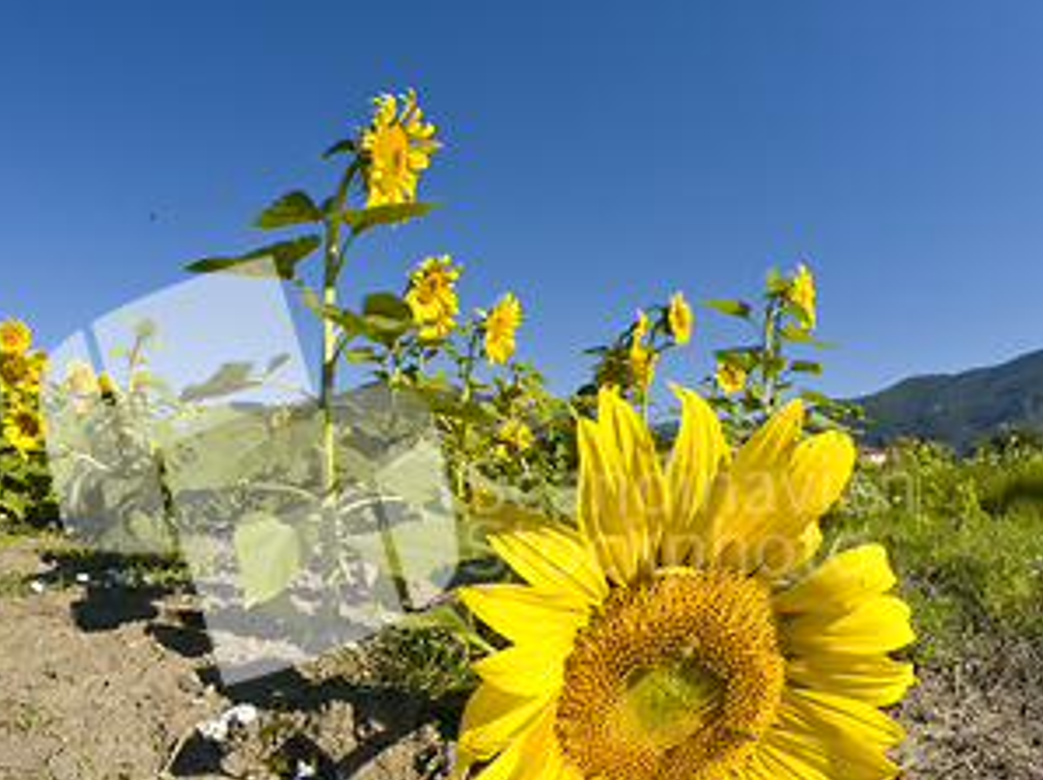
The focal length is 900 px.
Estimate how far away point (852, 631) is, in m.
0.323
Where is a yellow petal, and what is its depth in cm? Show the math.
Pixel: (694, 480)
Opposite edges: (684, 564), (701, 396)
Span in pixels = sqrt((701 - 684)^2 + (564 - 396)^2) = 169 px
Real span ≈ 5.8 cm
Distance from the camera = focal length * real span / span in pixels = 900 * 5.8 / 169 = 30.9 cm
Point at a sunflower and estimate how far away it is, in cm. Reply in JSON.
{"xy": [677, 676], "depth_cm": 32.6}
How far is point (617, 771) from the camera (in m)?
0.326
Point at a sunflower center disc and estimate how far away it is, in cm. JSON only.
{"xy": [670, 687], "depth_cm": 32.4}
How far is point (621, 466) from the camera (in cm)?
30.1
